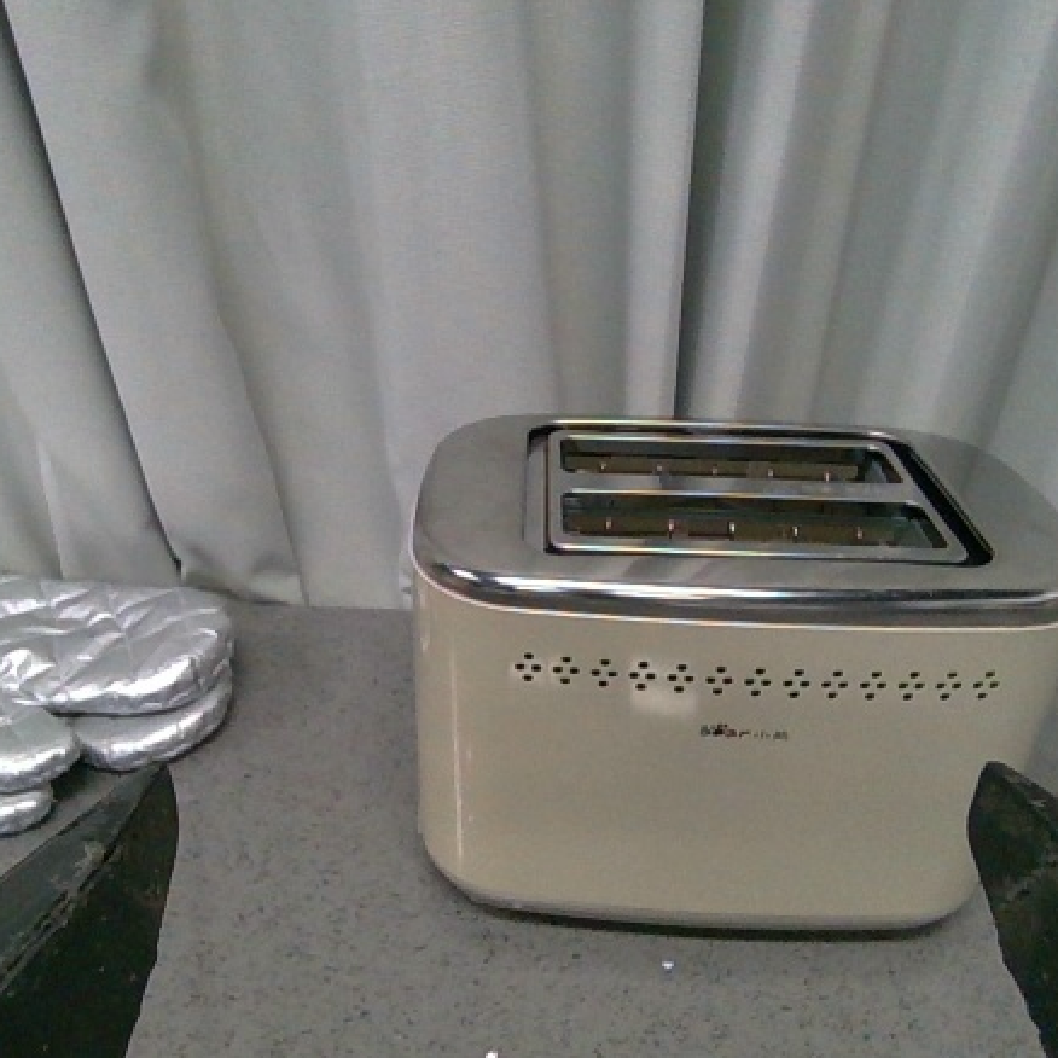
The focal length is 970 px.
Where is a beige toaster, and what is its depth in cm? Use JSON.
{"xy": [730, 658], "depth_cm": 33.1}
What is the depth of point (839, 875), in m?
0.389
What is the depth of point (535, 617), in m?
0.330
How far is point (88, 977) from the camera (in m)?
0.080
